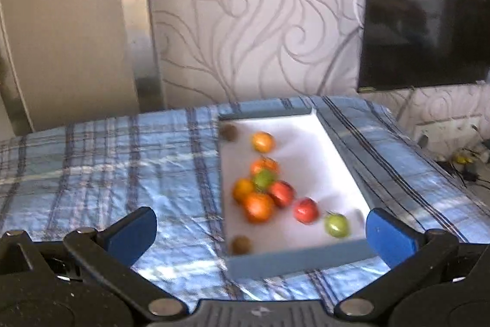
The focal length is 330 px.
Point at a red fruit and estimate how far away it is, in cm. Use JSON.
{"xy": [280, 191], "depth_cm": 39.4}
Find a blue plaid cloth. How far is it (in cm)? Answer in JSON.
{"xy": [52, 183], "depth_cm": 44.5}
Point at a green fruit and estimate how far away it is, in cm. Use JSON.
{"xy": [336, 223], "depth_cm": 34.9}
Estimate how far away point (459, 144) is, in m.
1.06
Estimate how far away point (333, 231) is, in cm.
34.8
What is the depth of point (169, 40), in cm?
66.6
